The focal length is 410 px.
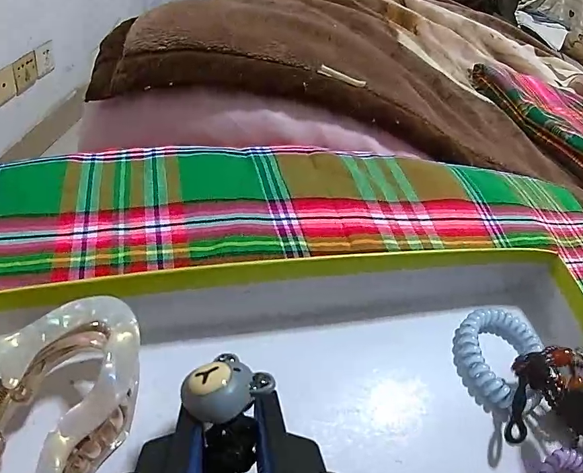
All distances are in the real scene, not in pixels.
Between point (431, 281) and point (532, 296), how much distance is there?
0.08 metres

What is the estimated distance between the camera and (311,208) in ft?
0.73

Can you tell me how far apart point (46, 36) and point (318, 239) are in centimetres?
108.7

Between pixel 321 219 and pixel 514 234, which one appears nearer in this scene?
pixel 321 219

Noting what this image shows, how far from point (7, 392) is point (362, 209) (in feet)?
0.64

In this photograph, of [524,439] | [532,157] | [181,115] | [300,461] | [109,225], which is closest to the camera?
[300,461]

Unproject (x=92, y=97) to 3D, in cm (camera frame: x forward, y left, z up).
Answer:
(32.5, 17.1, 13.1)

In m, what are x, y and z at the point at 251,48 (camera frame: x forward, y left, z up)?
(0.325, 0.028, 0.160)

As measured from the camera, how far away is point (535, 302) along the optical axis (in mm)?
200

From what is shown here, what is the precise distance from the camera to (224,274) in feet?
0.47

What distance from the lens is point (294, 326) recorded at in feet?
0.54

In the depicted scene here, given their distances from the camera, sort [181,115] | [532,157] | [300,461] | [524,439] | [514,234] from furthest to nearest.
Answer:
1. [532,157]
2. [181,115]
3. [514,234]
4. [524,439]
5. [300,461]

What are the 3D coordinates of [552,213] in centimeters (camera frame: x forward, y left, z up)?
(28.5, -21.0, 2.6)

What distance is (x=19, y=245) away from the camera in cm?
16.9

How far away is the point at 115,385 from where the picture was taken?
0.10 m

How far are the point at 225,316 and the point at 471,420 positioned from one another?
0.11 metres

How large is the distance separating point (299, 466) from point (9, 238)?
174 millimetres

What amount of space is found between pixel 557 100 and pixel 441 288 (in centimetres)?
73.4

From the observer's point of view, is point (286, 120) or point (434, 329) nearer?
point (434, 329)

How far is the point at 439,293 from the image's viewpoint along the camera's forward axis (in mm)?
183

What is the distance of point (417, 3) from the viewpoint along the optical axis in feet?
2.71

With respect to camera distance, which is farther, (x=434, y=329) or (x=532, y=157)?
(x=532, y=157)

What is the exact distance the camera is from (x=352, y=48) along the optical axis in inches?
15.37
